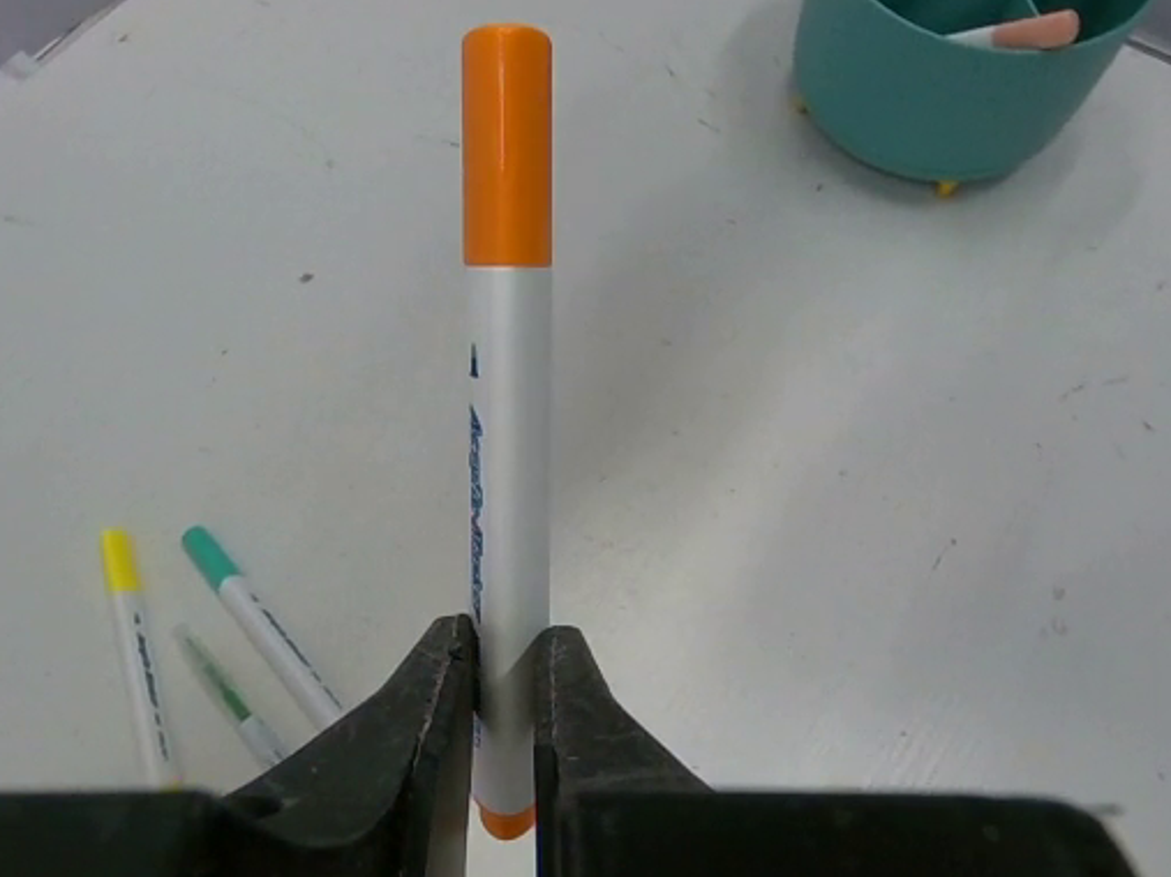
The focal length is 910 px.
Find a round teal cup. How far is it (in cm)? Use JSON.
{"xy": [948, 86], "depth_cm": 39.5}
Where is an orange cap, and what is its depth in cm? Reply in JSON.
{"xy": [509, 155], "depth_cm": 11.9}
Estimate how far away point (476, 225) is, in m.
0.123
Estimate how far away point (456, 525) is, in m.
0.400
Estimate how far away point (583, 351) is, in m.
0.433
